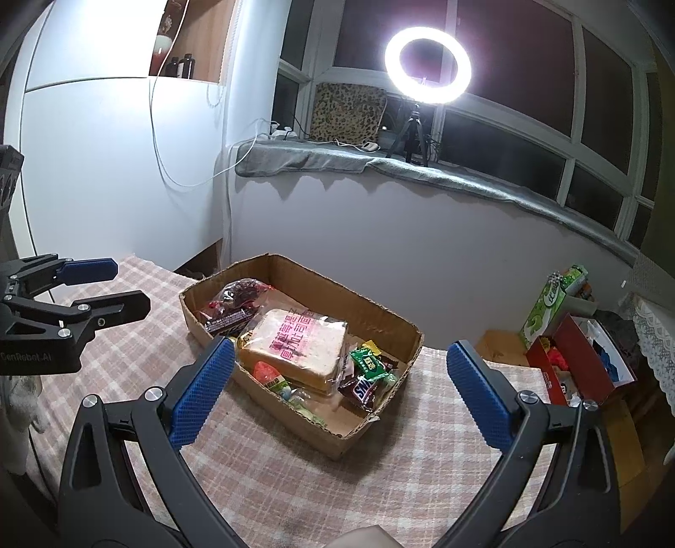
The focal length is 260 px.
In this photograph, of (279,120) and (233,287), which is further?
(279,120)

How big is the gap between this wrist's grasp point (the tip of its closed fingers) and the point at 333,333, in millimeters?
167

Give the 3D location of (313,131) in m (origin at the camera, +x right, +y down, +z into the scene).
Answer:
(-0.132, -0.707, 1.227)

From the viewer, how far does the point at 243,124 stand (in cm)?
75.3

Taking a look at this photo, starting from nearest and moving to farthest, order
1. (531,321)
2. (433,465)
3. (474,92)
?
1. (433,465)
2. (531,321)
3. (474,92)

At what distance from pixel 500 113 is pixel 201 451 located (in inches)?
65.27

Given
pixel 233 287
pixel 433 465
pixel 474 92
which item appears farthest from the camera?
pixel 474 92

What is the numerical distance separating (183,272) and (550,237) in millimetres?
1205

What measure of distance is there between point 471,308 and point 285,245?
2.067 ft

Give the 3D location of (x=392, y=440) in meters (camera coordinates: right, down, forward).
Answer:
(0.055, 0.177, 0.218)

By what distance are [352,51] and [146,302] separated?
152.5 cm

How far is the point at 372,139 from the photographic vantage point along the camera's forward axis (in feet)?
3.935

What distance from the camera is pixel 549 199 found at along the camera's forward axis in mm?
1131

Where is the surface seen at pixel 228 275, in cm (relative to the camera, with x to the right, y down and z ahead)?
(-15.3, 1.2, 34.0)

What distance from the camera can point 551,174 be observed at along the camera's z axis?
1.090 m

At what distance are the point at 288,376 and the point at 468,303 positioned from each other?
67.8cm

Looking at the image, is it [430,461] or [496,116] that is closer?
[430,461]

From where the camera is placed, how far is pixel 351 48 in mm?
1049

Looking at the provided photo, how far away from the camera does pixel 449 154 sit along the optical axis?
4.008 ft

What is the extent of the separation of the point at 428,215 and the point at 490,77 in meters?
1.107

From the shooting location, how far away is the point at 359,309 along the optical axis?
13.01 inches

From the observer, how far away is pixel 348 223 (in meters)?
0.729

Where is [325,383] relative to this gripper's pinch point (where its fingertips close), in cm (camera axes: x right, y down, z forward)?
(-1.5, 8.1, 11.4)

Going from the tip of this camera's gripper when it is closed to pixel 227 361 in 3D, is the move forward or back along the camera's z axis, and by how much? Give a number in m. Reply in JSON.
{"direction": "back", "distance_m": 0.039}

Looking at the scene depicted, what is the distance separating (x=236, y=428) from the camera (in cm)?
20.7

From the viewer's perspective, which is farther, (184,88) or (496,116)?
(496,116)

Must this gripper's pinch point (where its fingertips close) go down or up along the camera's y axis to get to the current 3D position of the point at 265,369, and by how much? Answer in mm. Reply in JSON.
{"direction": "down", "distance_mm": 66}
